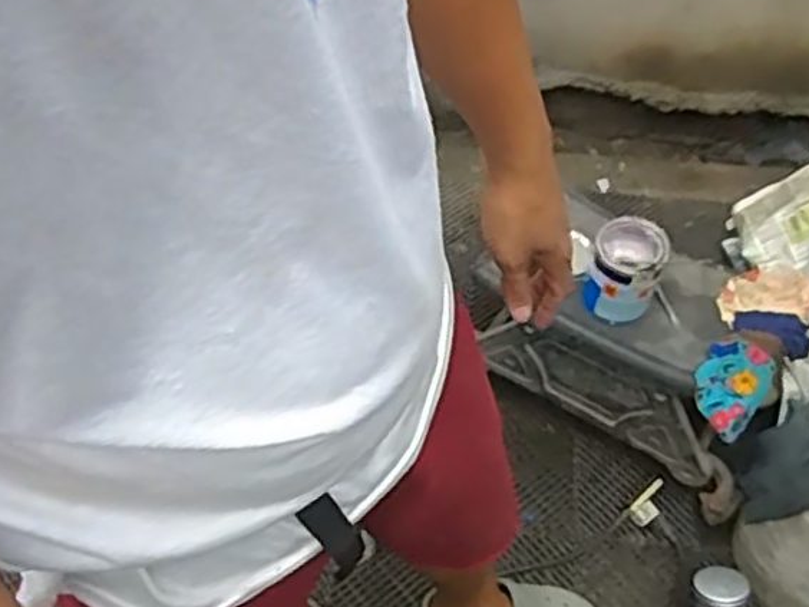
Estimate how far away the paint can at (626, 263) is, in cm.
128.9
